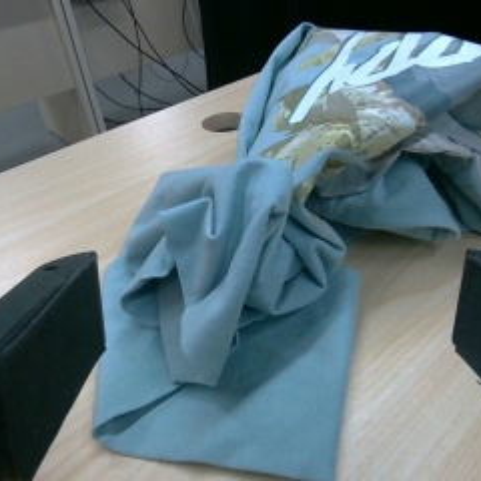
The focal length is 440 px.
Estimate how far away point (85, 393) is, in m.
0.211
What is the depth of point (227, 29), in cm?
138.9
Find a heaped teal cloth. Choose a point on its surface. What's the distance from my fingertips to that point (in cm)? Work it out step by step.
Where the fingertips would meet: pixel (281, 269), depth ≈ 11.4 cm
Heaped teal cloth: pixel (399, 123), depth ≈ 19.4 cm
Ahead = object depth - fingertip depth = 19.4 - 11.4 = 8.0 cm
Right of the fingertips ≈ 6.0 cm
Down from the fingertips ≈ -6.0 cm
Straight-line distance = √(ahead² + right² + down²) = √(8.0² + 6.0² + (-6.0)²) = 11.7 cm
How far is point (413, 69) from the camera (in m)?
0.205
